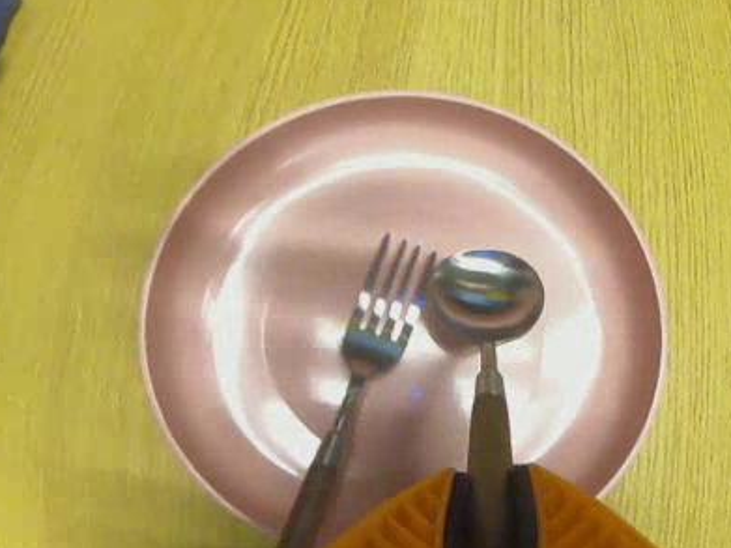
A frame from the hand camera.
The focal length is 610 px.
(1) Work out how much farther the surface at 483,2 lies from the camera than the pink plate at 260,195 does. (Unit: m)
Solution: 0.046
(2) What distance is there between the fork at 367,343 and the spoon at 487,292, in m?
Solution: 0.053
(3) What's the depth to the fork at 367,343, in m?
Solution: 0.239
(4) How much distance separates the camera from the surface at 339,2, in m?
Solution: 0.292
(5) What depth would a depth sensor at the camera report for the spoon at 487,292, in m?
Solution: 0.222
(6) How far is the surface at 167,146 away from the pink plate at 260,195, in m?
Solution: 0.059
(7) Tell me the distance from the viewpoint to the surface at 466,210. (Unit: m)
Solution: 0.252
